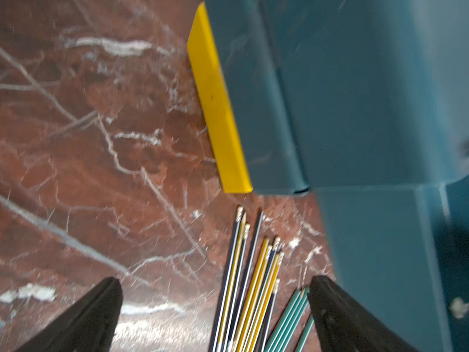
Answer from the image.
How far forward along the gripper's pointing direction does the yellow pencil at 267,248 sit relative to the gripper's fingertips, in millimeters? 159
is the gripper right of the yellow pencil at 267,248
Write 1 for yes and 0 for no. 0
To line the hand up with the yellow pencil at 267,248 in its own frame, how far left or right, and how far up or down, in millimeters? right by 81, down by 141
